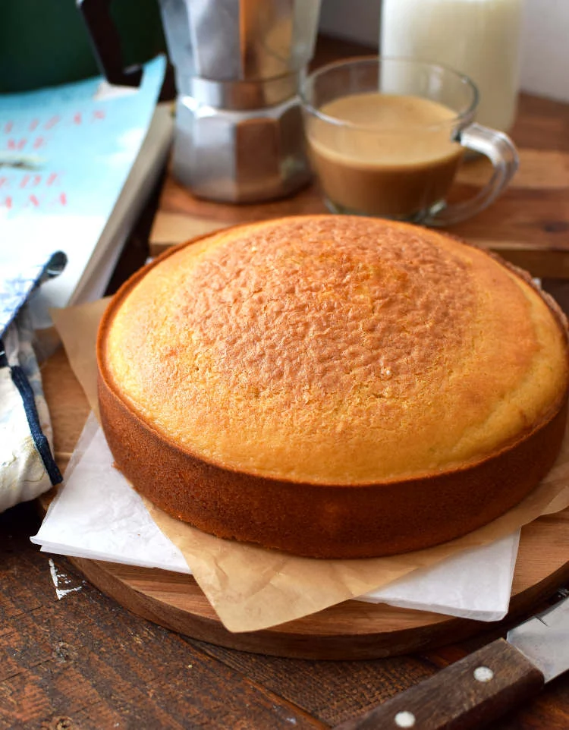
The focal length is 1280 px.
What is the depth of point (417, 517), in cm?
49.7
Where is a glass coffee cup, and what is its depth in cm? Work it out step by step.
Position in the image: (399, 139)
Edge pixels: (302, 101), (508, 180)
Size in the image = sqrt((508 - 302)^2 + (180 - 101)^2) = 221 px
Real size: about 11.6 cm
Depth = focal length * real size / size in the image = 1280 * 11.6 / 221 = 67.2 cm
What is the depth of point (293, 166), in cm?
70.9
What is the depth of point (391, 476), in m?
0.491
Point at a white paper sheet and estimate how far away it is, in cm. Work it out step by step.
Position in the image: (141, 543)
Edge pixels: (54, 501), (509, 593)
Size in the image = sqrt((509 - 54)^2 + (593 - 501)^2) = 464 px
Real size: about 18.4 cm
Depth = focal length * real size / size in the image = 1280 * 18.4 / 464 = 50.8 cm
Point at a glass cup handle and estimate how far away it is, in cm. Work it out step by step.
Position in the image: (495, 183)
Edge pixels: (449, 224), (503, 133)
Size in the image = sqrt((503 - 449)^2 + (224 - 133)^2) = 106 px
Real size: about 5.5 cm
Depth = focal length * real size / size in the image = 1280 * 5.5 / 106 = 66.4 cm
